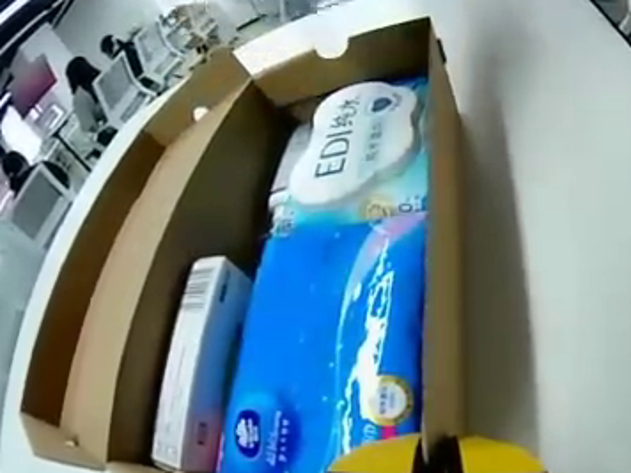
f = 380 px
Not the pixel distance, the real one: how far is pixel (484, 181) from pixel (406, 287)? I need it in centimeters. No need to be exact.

About 13 centimeters.

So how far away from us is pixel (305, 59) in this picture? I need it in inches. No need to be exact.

Pixel (305, 59) sits about 11 inches away.

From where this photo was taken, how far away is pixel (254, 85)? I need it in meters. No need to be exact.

It's roughly 0.30 meters from the lens.

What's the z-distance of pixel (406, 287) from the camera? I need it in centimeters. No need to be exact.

15 centimeters, roughly.

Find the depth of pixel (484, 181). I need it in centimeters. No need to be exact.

Around 23 centimeters.

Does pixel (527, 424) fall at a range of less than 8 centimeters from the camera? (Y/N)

N

